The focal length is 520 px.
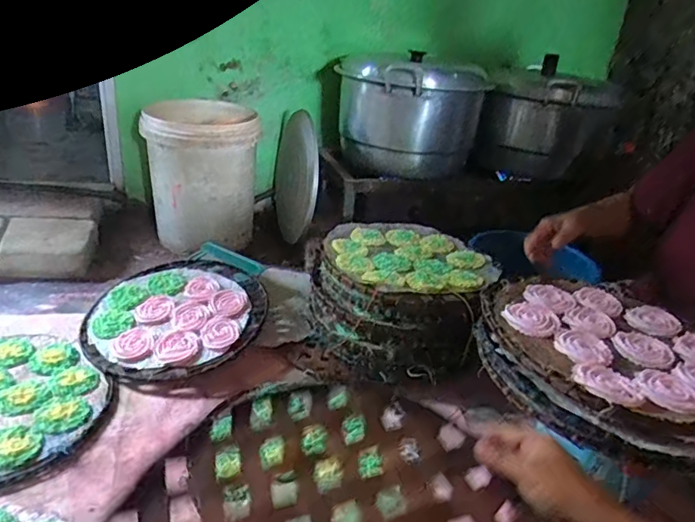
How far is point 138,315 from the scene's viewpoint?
1087 mm

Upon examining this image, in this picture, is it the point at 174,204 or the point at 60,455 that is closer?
the point at 60,455

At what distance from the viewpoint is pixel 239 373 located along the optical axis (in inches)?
40.11

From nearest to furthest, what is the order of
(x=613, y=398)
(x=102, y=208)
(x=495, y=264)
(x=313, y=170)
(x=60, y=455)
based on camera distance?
(x=613, y=398), (x=60, y=455), (x=495, y=264), (x=313, y=170), (x=102, y=208)

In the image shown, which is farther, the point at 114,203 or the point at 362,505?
the point at 114,203

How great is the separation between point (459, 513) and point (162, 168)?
119.6 cm

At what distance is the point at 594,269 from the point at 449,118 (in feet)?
1.81

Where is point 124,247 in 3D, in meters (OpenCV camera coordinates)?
(-0.638, -0.040, 1.478)

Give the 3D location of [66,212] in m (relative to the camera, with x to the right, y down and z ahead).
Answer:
(-0.799, -0.136, 1.470)

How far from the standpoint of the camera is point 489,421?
0.98 metres

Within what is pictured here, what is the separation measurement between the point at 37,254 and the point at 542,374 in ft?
3.78

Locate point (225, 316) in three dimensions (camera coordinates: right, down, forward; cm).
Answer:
(-25.7, 11.7, 108.8)

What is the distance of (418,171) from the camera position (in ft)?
4.85

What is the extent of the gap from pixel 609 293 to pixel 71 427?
0.93 m

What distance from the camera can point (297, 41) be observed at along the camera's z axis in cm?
163.5

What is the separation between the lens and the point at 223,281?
1.20 metres

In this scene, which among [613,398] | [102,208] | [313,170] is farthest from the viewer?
[102,208]

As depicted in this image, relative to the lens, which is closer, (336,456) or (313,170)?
(336,456)

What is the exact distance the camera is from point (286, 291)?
4.450 ft

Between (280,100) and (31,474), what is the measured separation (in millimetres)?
1252

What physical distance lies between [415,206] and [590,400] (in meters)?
0.95

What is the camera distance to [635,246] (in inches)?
47.80

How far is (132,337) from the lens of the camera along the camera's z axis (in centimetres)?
103.2
